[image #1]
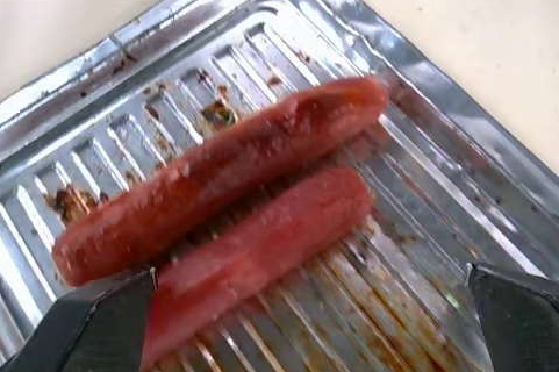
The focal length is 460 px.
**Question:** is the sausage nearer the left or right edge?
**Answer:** left

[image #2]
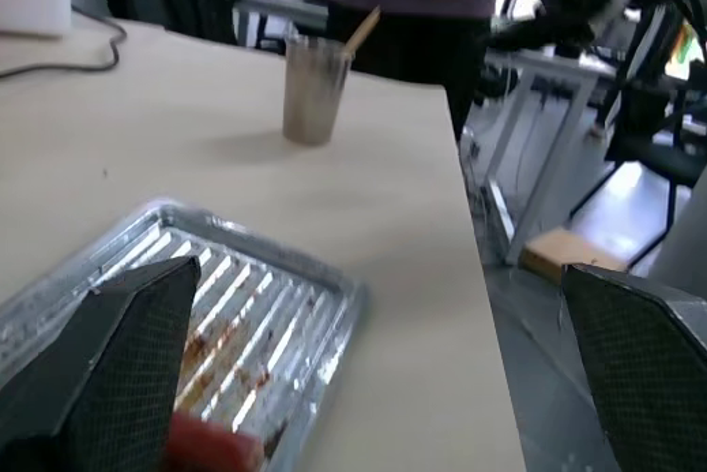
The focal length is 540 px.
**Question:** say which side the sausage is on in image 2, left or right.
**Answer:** left

